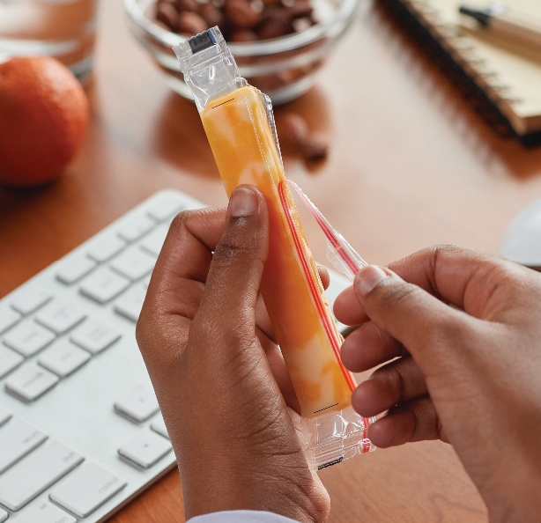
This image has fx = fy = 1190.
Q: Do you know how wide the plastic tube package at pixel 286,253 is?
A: Just about 2.3 cm.
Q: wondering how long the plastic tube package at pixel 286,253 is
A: About 15.6 cm, I think.
